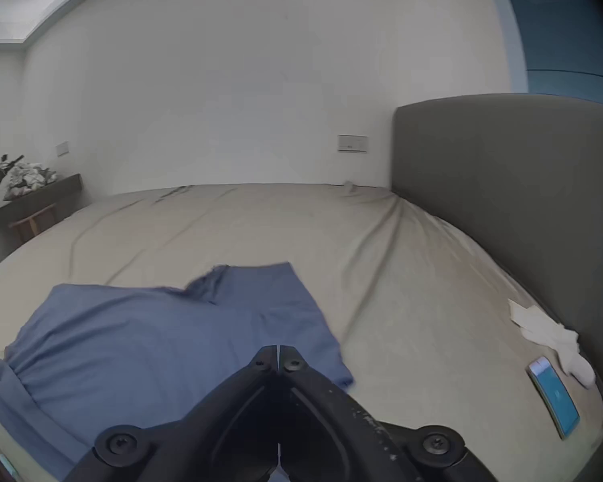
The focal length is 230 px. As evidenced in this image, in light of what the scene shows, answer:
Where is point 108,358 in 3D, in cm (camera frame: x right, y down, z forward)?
(-30.0, 18.5, 23.8)

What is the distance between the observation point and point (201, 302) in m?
0.39

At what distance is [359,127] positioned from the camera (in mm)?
1194

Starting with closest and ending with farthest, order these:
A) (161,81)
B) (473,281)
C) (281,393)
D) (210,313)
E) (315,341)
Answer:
1. (281,393)
2. (315,341)
3. (210,313)
4. (473,281)
5. (161,81)

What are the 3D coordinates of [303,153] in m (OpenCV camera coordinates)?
(0.015, -0.505, 1.251)

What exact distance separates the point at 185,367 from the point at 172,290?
19.8cm

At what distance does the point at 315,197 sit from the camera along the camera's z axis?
104.3 cm

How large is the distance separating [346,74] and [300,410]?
4.688 feet

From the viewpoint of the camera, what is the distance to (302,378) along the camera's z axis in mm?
76

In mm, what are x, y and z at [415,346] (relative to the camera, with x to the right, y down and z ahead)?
(184, 164, 308)

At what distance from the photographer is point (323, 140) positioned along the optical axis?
1.22 metres

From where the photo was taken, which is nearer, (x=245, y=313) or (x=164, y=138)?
(x=245, y=313)

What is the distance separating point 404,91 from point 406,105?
0.18m

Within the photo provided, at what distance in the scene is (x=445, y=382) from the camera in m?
0.24

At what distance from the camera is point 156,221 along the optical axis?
760 mm

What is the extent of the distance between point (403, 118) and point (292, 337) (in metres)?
1.21

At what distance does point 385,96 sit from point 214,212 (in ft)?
3.77

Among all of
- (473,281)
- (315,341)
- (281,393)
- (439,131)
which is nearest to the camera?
(281,393)

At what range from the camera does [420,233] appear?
2.309ft

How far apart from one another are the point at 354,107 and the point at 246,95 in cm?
61.0

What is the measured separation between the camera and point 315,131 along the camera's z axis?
1198 mm

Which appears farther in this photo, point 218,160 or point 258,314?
point 218,160

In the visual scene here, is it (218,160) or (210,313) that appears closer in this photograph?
(210,313)
